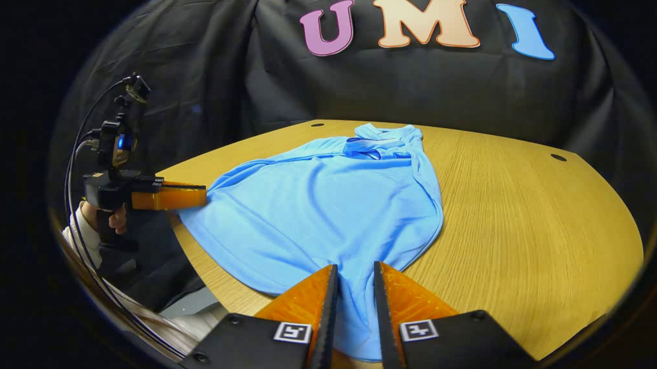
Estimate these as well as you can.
**Question:** What depth would a depth sensor at the camera report for the spot at pixel [391, 65]? Tell me briefly.
**Answer:** 59.1 cm, roughly.

**Question:** Depth of the spot at pixel [517, 129] from the viewer? Tell me briefly.
**Answer:** Looks like 43.4 cm.

**Question:** Let me know the depth of the spot at pixel [270, 114]. Tell me briefly.
**Answer:** Maybe 97.8 cm.

**Question:** At what distance from the camera does the spot at pixel [389, 254] appear? Answer in a sentence.
**Answer:** It's roughly 16.5 cm from the lens.

**Question:** From this vantage point, how far off is the spot at pixel [426, 78]? Tell me briefly.
**Answer:** Around 54.9 cm.

**Question:** Check whether the distance from the camera to the spot at pixel [504, 170] exceeds 20 cm. Return a boolean.
**Answer:** True

